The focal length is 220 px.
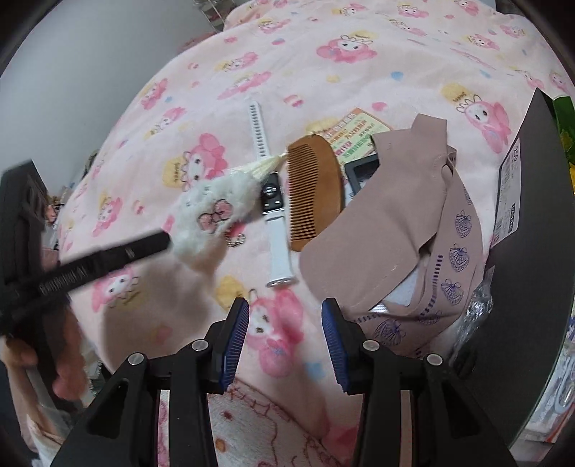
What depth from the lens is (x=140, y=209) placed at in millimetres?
269

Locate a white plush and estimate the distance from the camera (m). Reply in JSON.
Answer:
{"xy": [212, 212], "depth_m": 0.193}

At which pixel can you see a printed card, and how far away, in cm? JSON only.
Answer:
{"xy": [356, 135], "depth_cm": 19.2}

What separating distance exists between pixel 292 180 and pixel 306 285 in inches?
4.11

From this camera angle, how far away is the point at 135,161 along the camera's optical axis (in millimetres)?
288

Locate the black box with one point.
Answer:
[528, 252]

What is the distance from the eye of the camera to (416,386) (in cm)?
6.1

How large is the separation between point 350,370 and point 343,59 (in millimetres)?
344

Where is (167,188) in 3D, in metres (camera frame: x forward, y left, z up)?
(0.259, 0.157, 0.077)

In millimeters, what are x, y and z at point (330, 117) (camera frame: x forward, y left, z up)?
(212, -50, 142)

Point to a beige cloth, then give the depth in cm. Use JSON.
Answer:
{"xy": [406, 223], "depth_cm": 12.8}

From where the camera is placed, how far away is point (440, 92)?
16.2 centimetres

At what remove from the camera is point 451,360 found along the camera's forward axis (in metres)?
0.100

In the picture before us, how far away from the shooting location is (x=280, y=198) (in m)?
0.214

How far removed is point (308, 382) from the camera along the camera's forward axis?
14.0 cm

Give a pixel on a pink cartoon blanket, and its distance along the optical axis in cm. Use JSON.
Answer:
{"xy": [323, 72], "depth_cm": 22.8}

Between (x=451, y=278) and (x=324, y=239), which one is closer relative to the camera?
(x=451, y=278)

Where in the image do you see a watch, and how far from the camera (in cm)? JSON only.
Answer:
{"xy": [273, 201], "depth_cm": 21.4}

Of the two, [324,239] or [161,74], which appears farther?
[161,74]

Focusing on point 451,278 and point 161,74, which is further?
point 161,74

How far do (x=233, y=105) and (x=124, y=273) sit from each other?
263 mm

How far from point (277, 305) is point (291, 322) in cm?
1.8

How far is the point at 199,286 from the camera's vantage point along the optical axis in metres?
0.206
